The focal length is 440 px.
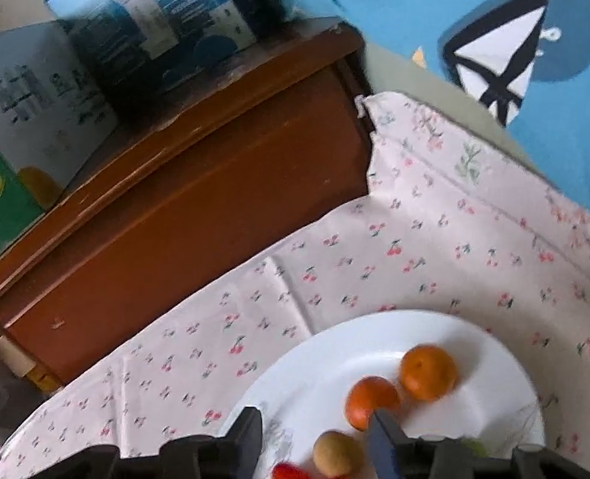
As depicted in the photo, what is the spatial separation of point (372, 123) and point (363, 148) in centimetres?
2.7

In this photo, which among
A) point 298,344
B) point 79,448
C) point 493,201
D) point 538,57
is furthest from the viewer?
point 79,448

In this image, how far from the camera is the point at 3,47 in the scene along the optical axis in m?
0.388

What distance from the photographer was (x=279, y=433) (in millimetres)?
273

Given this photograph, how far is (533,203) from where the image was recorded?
22.2 centimetres

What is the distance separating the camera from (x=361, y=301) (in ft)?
1.118

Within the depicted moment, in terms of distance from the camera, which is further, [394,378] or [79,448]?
[79,448]

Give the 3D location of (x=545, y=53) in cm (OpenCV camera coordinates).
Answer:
(10.1, -8.1, 15.4)

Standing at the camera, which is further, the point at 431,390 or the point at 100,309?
the point at 100,309

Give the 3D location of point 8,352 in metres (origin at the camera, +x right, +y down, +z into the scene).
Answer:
(-0.438, 0.153, 0.566)

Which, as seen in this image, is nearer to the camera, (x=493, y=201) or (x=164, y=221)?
(x=493, y=201)

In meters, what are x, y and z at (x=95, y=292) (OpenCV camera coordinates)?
(-0.205, 0.048, 0.428)

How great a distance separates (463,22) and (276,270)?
0.279m

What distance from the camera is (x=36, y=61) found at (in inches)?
17.66

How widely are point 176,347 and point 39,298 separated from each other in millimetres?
162

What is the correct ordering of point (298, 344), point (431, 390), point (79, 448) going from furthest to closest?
point (79, 448) → point (298, 344) → point (431, 390)

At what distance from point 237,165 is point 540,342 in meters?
0.293

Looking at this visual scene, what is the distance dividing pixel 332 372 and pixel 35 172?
12.83 inches

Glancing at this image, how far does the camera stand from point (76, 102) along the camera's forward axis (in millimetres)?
514

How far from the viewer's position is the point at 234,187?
0.417 metres

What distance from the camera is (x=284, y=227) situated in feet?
1.474

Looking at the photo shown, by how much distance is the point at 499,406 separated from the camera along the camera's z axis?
8.16 inches

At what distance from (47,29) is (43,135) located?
21.7 centimetres
